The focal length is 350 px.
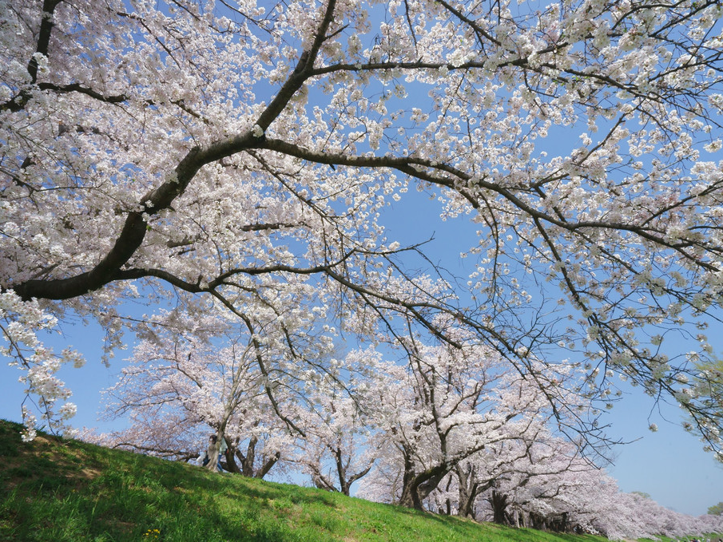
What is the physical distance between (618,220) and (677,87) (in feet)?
4.92

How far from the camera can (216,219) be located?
6506 mm

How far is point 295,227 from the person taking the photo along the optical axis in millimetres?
9220

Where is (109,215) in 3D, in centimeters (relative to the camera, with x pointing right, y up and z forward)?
(-383, 84, 549)

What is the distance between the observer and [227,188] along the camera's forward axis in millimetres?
7953

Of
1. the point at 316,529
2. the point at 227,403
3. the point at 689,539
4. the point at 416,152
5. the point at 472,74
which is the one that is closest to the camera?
the point at 472,74

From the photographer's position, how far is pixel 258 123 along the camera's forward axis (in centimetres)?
438

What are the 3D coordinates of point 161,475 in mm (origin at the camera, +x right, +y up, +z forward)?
(-2959, -3034, 5336)

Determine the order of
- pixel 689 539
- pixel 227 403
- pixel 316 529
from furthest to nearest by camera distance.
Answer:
pixel 689 539 > pixel 227 403 > pixel 316 529

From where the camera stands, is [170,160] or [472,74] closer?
[472,74]

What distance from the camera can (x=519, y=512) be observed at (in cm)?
2530

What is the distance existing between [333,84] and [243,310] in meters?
5.46

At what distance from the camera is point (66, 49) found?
6.45 metres

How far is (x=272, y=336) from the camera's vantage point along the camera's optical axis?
7.40m

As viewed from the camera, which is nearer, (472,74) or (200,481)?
(472,74)

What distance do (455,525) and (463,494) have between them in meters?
5.31

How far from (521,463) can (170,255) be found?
20.5 metres

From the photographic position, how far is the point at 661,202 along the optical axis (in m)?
3.93

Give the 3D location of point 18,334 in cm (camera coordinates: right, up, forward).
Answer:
(-220, -40, 233)

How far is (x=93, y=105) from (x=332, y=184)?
5.17 meters

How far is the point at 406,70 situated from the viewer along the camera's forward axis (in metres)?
4.08

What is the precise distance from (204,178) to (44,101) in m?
4.15
